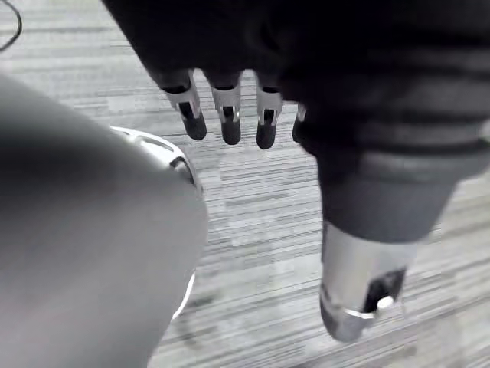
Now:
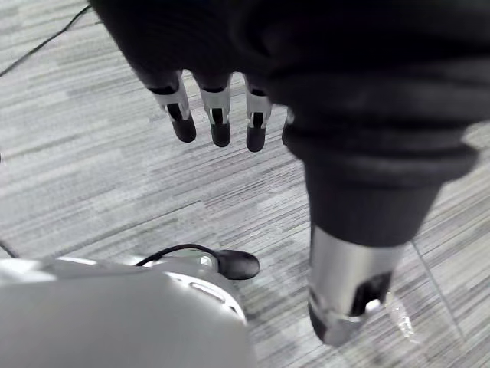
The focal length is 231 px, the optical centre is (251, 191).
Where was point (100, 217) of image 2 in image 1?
[110, 117]
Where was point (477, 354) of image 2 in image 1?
[412, 322]
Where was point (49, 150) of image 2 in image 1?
[70, 38]
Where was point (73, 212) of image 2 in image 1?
[84, 105]
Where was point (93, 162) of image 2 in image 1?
[111, 62]
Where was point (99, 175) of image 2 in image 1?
[116, 77]
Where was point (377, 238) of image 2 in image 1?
on the gripper
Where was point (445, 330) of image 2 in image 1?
hidden
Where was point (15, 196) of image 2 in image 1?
[28, 74]
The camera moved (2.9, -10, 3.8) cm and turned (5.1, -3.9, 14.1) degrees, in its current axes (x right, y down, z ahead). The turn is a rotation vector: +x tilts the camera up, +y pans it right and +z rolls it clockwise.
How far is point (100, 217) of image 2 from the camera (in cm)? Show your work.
Same point in image 1: (110, 117)
Lens distortion: small
Corrected for the turn = (110, 117) rotated by (-5.1, 3.9, -14.1) degrees = (122, 174)
Shift in y = 174 - 217 = -43 px
Pixels from centre = 174 - 191 = -17 px
Depth = (focal length * move down - pixels from centre * move ahead) / shift = (231 * (-10) - (-17) * 3.8) / (-43) = (-2310 - (-64.6)) / (-43) = -2245.4 / (-43) = 52.2 cm
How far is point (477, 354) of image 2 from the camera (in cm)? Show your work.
Same point in image 1: (412, 322)
Lens distortion: too large to triangulate
Estimated depth: about 54.3 cm
